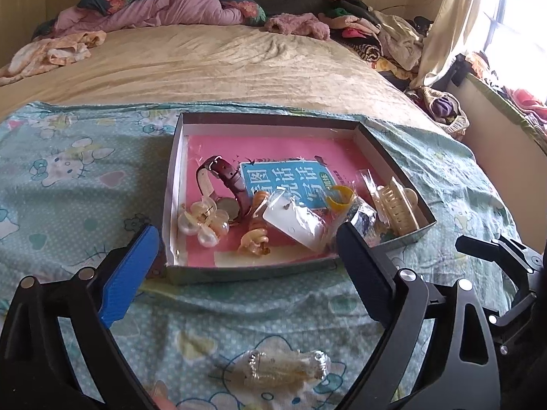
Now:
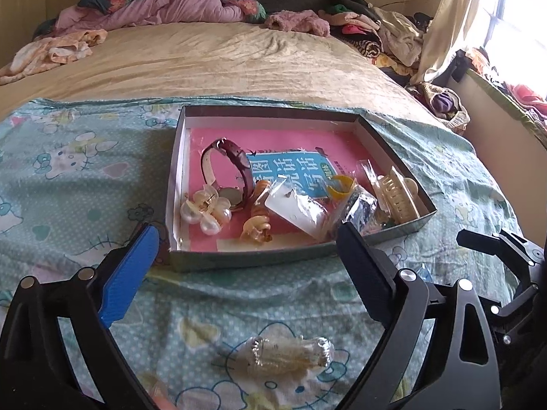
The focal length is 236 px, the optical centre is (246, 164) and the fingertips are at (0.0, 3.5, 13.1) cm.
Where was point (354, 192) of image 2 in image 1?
[353, 204]
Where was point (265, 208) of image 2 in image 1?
[263, 220]
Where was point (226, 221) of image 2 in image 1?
[224, 233]
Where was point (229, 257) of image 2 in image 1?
[227, 272]
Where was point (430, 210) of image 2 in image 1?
[429, 220]
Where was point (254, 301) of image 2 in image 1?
[251, 314]
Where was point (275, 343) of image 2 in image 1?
[272, 357]
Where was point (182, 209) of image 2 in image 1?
[179, 220]
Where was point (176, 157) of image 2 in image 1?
[173, 166]
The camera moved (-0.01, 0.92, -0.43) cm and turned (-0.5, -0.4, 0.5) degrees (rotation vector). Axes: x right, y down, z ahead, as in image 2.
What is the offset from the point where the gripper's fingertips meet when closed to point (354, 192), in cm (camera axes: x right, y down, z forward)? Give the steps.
In image 1: (353, 204)
Lens distortion: small
With the camera's turn undone = (353, 204) rotated by (0.5, 0.4, -0.5) degrees = (355, 201)
Parallax in y = 201 - 192 = 9 px, too small to triangulate
Depth ≈ 22.3 cm
Right of the camera ≈ 11.1 cm
Down from the camera ≈ 2.9 cm
Offset = (right, down, depth) - fingertips = (11.1, 2.9, 22.3) - (0.0, 3.5, 13.1) = (11.1, -0.6, 9.2) cm
Is that point where the fingertips would close? no
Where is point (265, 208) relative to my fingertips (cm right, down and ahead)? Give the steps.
In image 1: (263, 220)
Lens distortion: too large to triangulate
Depth ≈ 22.1 cm
Right of the camera = (x - centre x) × depth / focal length = (265 - 246) × 22.1 / 236 = 1.8 cm
Down from the camera = (y - centre y) × depth / focal length = (208 - 164) × 22.1 / 236 = 4.1 cm
Offset = (right, down, depth) - fingertips = (1.8, 4.1, 22.1) - (0.0, 3.5, 13.1) = (1.8, 0.6, 9.0) cm
Is that point where the fingertips would close? no
